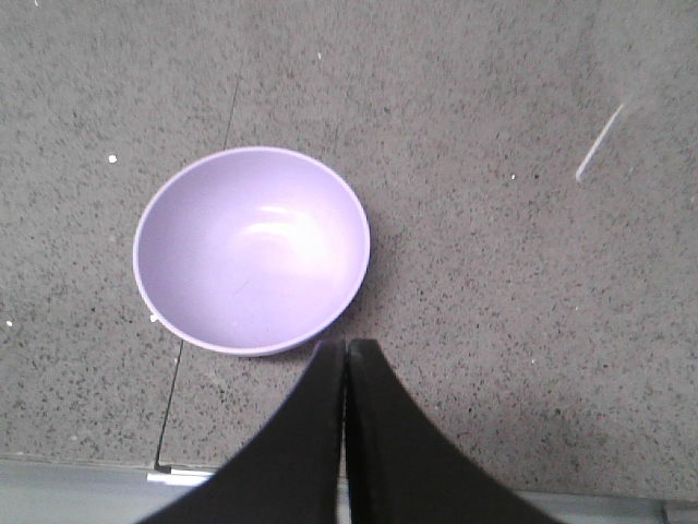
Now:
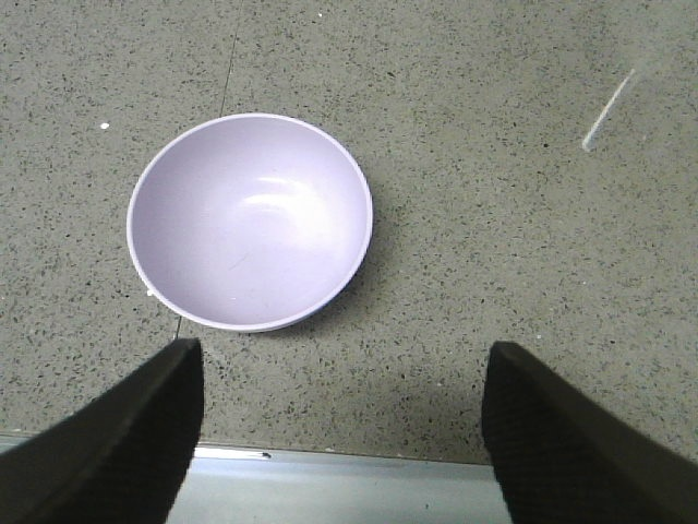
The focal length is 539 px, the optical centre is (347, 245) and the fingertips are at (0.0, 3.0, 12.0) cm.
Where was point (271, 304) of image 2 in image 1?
[271, 328]
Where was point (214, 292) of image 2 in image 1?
[216, 317]
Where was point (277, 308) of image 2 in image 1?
[277, 332]
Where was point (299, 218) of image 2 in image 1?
[299, 246]
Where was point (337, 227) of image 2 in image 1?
[335, 254]
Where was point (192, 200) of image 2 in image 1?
[196, 229]
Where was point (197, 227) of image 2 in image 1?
[200, 255]
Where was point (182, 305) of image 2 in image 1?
[185, 329]
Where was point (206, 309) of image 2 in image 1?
[208, 334]
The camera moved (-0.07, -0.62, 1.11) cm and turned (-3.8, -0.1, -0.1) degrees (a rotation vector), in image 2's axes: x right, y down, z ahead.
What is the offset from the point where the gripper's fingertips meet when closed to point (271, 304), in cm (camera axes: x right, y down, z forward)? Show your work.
Same point in image 1: (271, 328)
Lens distortion: small
Corrected for the turn = (271, 328) rotated by (3.8, 0.1, 0.1) degrees = (272, 292)
Disparity in y = 292 - 304 = -12 px
Pixels from centre = 292 - 245 = 47 px
Depth = (focal length × move down - pixels from centre × move ahead) / disparity = (539 × (-0.62) - 47 × 1.11) / (-12) = (-334.18 - 52.17) / (-12) = -386.35 / (-12) = 32.2 cm
Right of the camera = (x - centre x) × depth / focal length = (271 - 347) × 32.2 / 539 = -4.5 cm
Down from the camera = (y - centre y) × depth / focal length = (304 - 245) × 32.2 / 539 = 3.5 cm
Offset = (right, down, depth) - fingertips = (-4.5, 3.5, 32.2) - (0.0, 3.0, 12.0) = (-4.5, 0.5, 20.2) cm
Is that point where the fingertips would close? no
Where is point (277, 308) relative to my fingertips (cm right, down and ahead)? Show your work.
Same point in image 1: (277, 332)
Lens distortion: small
Corrected for the turn = (277, 332) rotated by (3.8, 0.1, 0.1) degrees = (278, 296)
Disparity in y = 296 - 308 = -12 px
Pixels from centre = 296 - 245 = 51 px
Depth = (focal length × move down - pixels from centre × move ahead) / disparity = (539 × (-0.62) - 51 × 1.11) / (-12) = (-334.18 - 56.61) / (-12) = -390.79 / (-12) = 32.6 cm
Right of the camera = (x - centre x) × depth / focal length = (277 - 347) × 32.6 / 539 = -4.2 cm
Down from the camera = (y - centre y) × depth / focal length = (308 - 245) × 32.6 / 539 = 3.8 cm
Offset = (right, down, depth) - fingertips = (-4.2, 3.8, 32.6) - (0.0, 3.0, 12.0) = (-4.2, 0.8, 20.6) cm
Is that point where the fingertips would close? no
